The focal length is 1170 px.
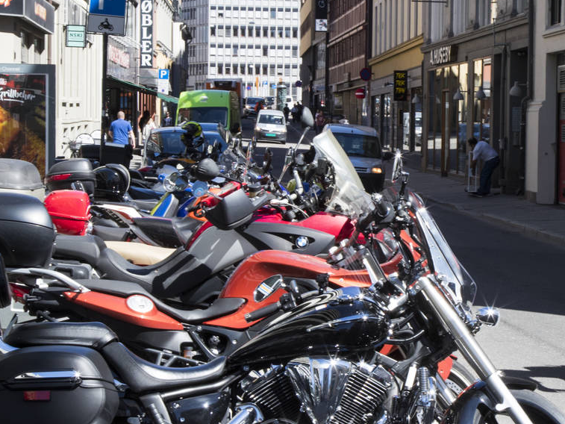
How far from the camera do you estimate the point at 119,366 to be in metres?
4.21

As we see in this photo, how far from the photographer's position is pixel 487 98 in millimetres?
31559

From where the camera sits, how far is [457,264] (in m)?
4.69

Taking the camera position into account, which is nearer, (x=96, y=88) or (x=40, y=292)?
(x=40, y=292)

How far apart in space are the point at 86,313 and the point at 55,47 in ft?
95.7

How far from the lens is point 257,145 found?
57.9 metres

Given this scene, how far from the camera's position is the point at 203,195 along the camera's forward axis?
32.0 feet

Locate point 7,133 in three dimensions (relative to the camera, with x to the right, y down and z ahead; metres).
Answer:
(-3.76, -1.07, 16.23)

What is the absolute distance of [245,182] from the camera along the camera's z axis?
1095cm

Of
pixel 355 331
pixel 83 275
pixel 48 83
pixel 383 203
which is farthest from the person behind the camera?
pixel 48 83

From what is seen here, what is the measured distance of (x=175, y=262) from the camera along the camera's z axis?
716 cm

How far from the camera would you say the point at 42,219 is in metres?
4.94

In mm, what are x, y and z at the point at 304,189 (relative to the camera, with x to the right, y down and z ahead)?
(184, -186, 9569)

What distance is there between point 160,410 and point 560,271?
10.8 meters

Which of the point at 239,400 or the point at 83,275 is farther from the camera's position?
the point at 83,275

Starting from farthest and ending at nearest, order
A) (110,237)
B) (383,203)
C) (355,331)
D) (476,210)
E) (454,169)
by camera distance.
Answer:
(454,169) > (476,210) > (110,237) > (383,203) > (355,331)

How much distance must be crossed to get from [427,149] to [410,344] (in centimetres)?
3741

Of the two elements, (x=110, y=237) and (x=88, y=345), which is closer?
(x=88, y=345)

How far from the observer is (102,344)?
4270 millimetres

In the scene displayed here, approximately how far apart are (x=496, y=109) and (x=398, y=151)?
2303 cm

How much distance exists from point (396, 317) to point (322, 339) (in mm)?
310

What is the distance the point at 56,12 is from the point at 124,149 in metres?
12.7

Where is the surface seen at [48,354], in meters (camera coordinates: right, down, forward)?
(-0.82, 0.50, 4.15)
